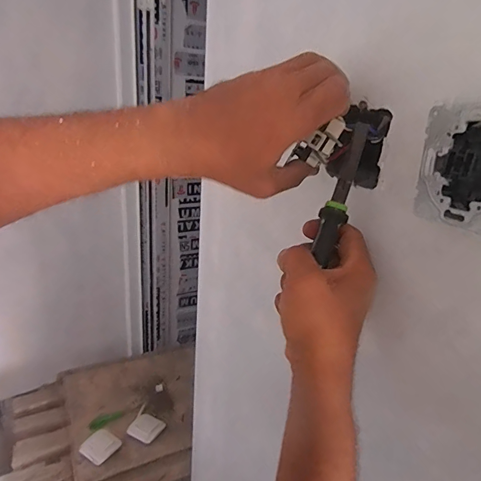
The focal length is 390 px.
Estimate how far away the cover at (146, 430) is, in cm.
105.9
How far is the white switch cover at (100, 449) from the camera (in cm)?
100.0
